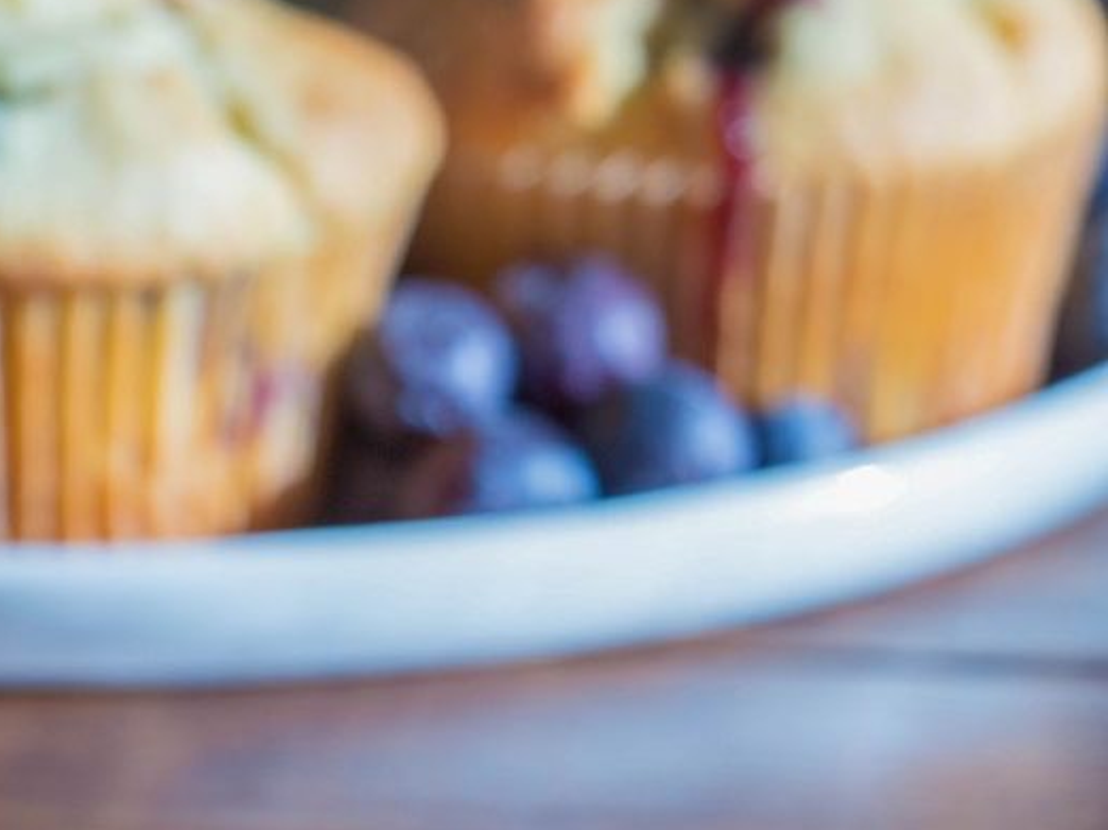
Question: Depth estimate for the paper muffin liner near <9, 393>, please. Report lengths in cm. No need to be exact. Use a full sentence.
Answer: Seen from the camera, the paper muffin liner near <9, 393> lies at a depth of 36 cm.

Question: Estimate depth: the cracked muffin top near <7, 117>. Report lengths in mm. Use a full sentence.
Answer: In this image, the depth of the cracked muffin top near <7, 117> is roughly 349 mm.

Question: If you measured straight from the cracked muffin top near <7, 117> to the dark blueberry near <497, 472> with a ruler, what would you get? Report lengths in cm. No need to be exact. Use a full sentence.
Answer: distance from the cracked muffin top near <7, 117> to the dark blueberry near <497, 472> is roughly 5 cm

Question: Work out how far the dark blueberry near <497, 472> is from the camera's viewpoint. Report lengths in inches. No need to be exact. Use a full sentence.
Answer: The dark blueberry near <497, 472> is at a depth of 14 in.

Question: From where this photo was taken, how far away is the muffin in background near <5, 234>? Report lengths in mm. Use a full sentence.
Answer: The camera is separated from the muffin in background near <5, 234> by 344 mm.

